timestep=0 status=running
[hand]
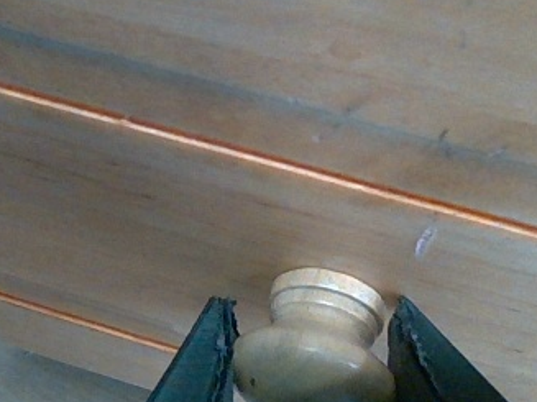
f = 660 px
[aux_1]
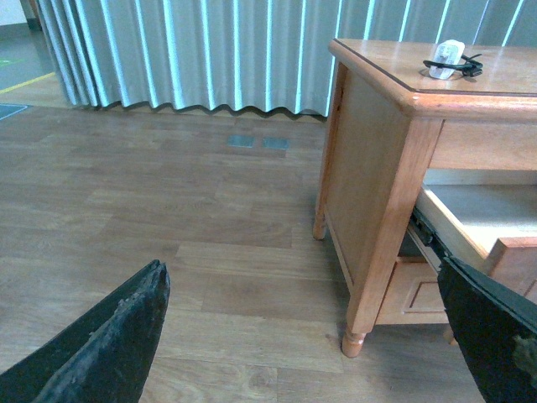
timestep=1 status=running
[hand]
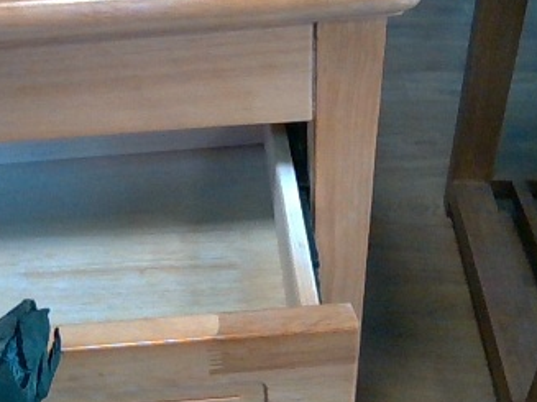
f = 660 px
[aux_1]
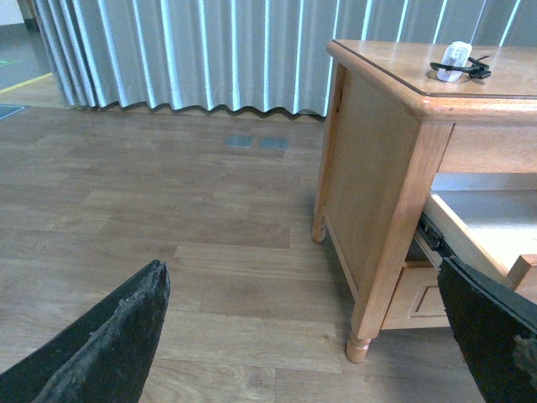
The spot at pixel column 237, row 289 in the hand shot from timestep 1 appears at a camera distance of 430 mm.
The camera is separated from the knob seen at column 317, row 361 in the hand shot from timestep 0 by 86 mm.
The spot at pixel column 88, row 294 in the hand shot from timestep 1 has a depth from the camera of 431 mm.
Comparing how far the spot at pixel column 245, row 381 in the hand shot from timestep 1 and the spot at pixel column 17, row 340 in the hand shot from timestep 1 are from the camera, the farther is the spot at pixel column 245, row 381 in the hand shot from timestep 1.
